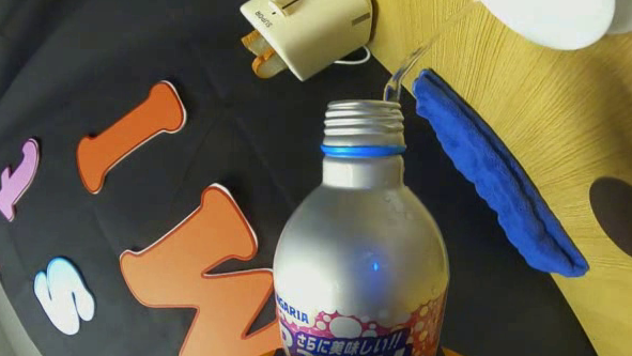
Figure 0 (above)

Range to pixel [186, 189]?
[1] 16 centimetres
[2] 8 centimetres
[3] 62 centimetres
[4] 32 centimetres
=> 3
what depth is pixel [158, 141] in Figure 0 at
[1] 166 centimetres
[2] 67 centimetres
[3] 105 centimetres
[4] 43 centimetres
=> 2
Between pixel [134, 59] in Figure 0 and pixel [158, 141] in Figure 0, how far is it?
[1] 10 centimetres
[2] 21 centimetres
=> 2
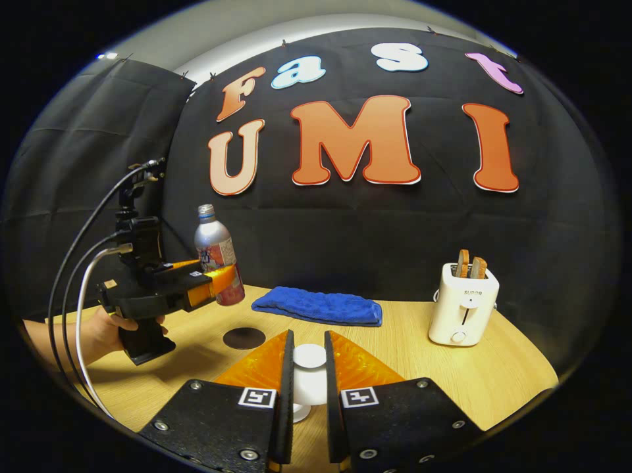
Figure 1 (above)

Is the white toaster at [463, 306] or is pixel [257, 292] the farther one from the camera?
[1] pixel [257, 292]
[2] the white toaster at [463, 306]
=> 1
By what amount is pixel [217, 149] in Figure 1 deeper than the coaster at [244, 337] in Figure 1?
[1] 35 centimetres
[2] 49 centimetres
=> 1
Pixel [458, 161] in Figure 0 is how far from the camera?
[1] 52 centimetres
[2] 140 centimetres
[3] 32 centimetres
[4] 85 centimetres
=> 1
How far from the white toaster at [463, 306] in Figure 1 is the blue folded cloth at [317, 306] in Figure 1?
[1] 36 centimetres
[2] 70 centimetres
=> 1
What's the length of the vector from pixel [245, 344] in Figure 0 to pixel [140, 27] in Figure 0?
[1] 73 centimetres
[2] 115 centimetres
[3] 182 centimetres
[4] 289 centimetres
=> 1
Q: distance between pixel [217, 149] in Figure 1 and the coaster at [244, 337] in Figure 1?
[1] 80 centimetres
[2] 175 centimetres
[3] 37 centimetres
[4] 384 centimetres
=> 1
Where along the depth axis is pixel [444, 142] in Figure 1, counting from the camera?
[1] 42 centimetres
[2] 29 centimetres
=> 1
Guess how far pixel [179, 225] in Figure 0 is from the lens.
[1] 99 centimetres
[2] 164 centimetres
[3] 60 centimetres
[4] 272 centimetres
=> 3
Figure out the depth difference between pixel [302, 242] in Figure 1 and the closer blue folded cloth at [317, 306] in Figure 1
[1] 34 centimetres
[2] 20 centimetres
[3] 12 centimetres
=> 3
